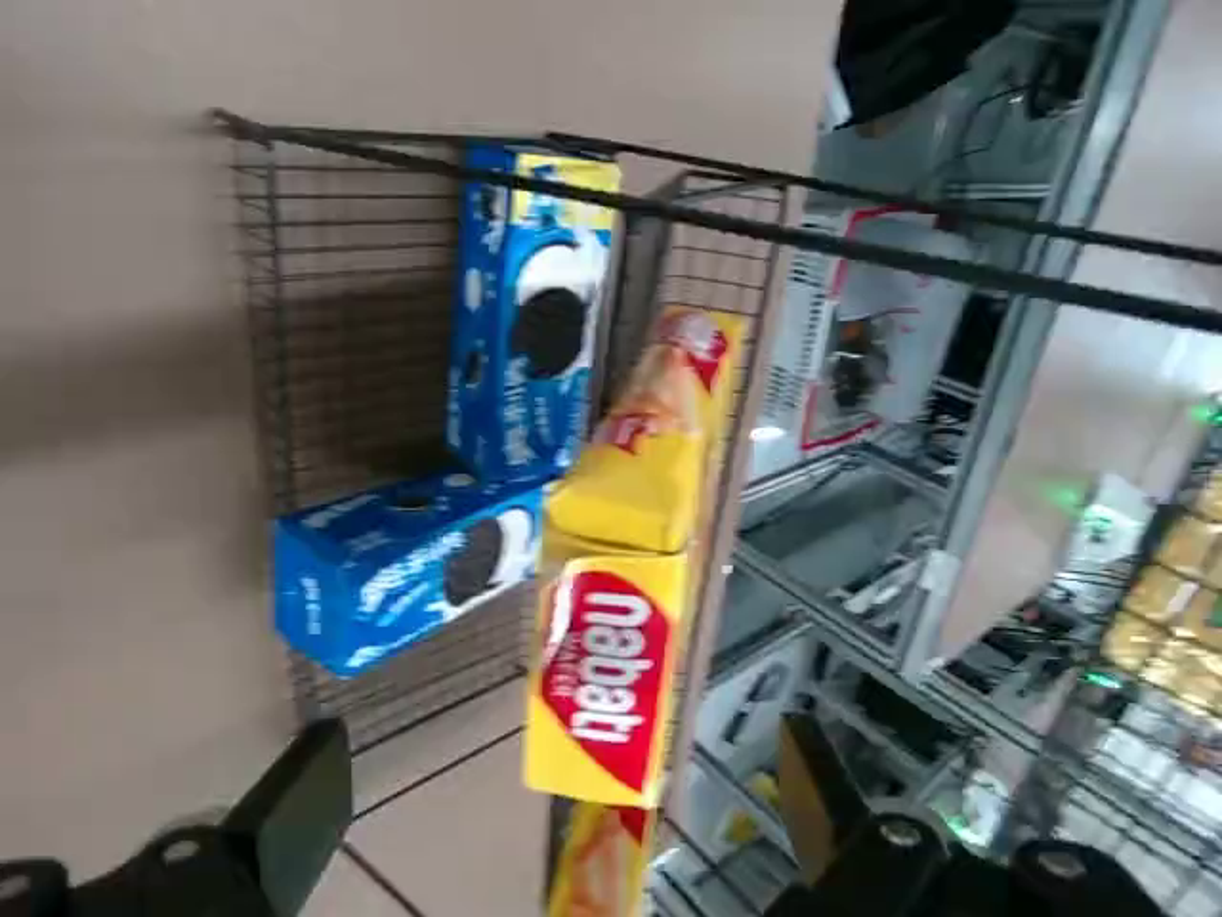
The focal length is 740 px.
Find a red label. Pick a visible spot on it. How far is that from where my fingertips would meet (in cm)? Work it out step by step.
Where the fingertips would meet: pixel (573, 721), depth ≈ 15.6 cm
Red label: pixel (600, 686), depth ≈ 17.9 cm
Ahead = object depth − fingertip depth = 17.9 − 15.6 = 2.3 cm
Right of the fingertips ≈ 0.5 cm
Down from the fingertips ≈ 0.0 cm
Distance = √(ahead² + right² + down²) = √(2.3² + 0.5² + 0.0²) = 2.4 cm
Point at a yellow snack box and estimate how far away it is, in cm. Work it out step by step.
Pixel: (608, 839)
Edges: (560, 856), (646, 871)
Span in pixels = √((646 − 560)² + (871 − 856)²) = 87 px
Physical span ≈ 3.9 cm
Distance from the camera = focal length × physical span / span in pixels = 740 × 3.9 / 87 = 33.2 cm
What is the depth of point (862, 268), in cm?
142.2
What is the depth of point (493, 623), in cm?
54.9
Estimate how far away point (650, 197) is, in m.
0.474
